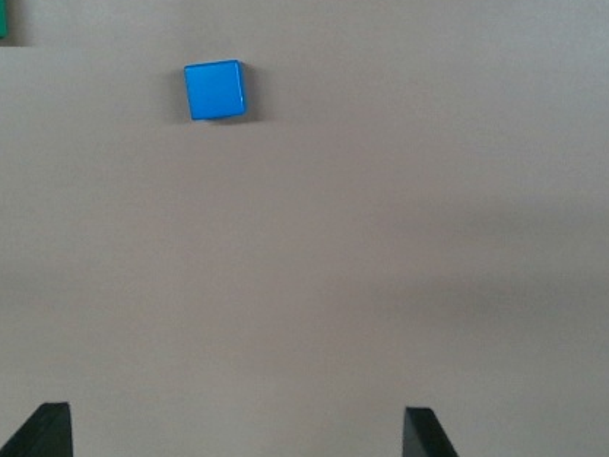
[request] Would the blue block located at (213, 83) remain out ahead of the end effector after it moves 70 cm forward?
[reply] no
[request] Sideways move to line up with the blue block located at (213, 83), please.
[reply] 47 mm to the left, approximately.
